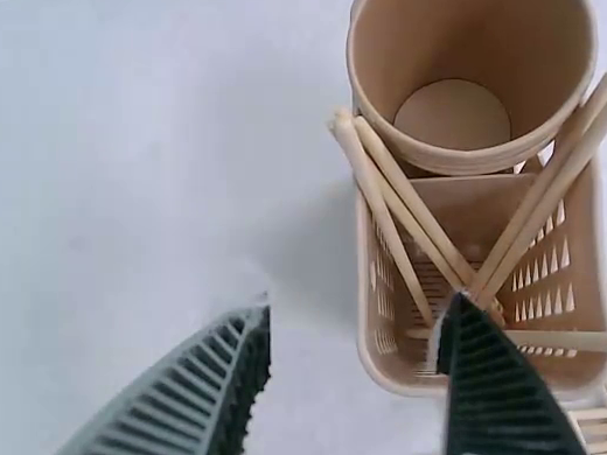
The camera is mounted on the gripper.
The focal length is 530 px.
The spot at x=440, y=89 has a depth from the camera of 9.5 inches.
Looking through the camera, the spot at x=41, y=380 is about 14.8 inches away.
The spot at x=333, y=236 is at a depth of 13.4 inches.
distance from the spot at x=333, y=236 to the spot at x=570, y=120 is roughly 7.4 inches
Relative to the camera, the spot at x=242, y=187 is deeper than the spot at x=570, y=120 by 7.7 inches.
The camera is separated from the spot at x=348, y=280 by 13.1 inches.
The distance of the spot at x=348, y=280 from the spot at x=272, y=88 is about 5.8 inches.
